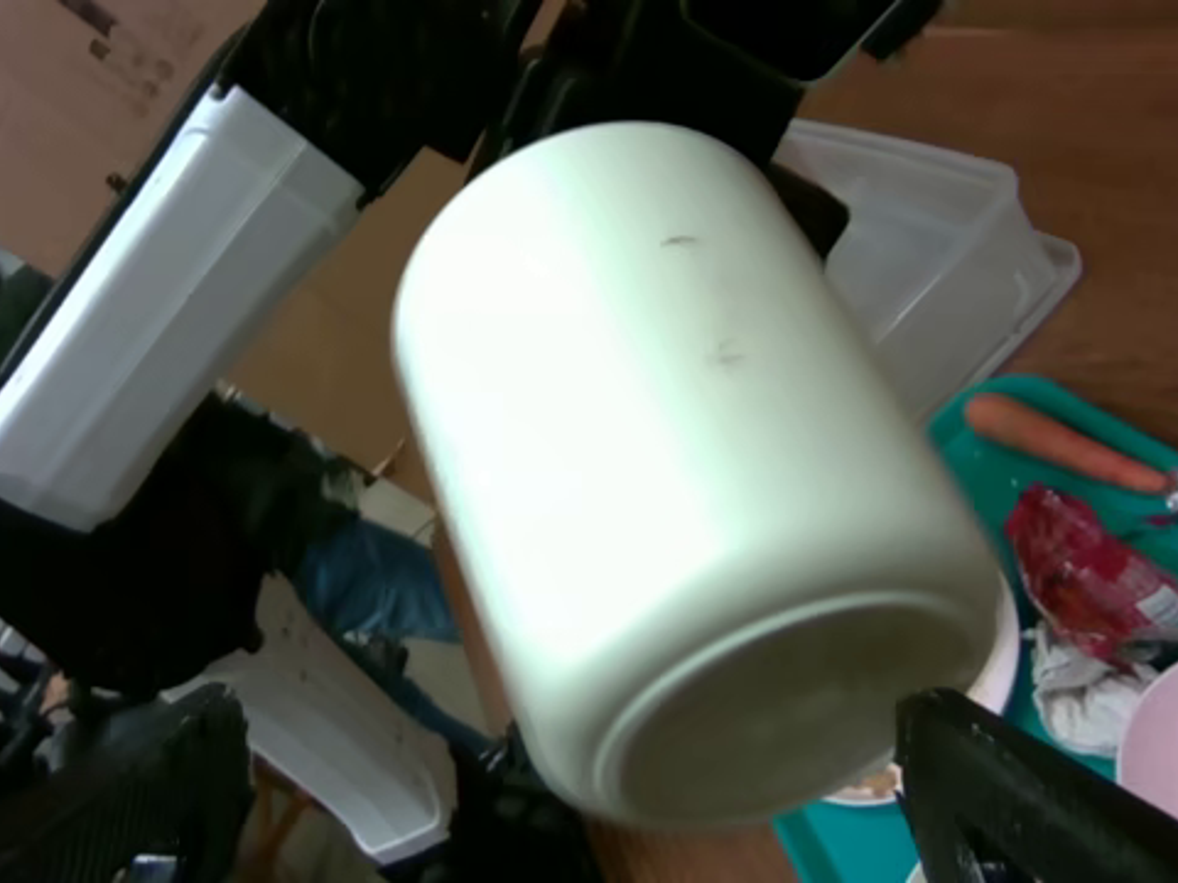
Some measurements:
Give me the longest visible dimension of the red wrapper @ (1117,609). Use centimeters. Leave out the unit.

10.2

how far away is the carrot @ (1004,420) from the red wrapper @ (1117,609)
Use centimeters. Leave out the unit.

13.6

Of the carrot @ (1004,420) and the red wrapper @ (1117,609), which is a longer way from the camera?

carrot

